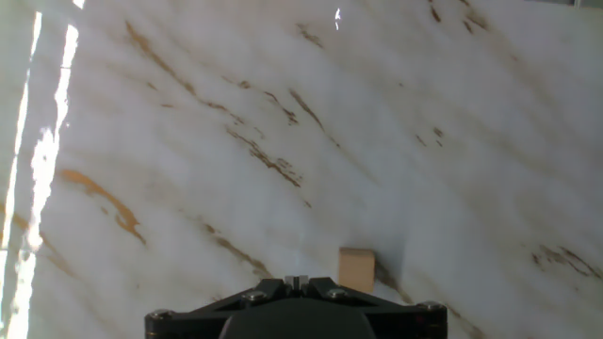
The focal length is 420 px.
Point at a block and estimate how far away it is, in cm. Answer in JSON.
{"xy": [356, 259], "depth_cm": 35.9}
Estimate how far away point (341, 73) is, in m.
0.391
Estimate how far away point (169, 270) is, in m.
0.402
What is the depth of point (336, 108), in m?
0.391
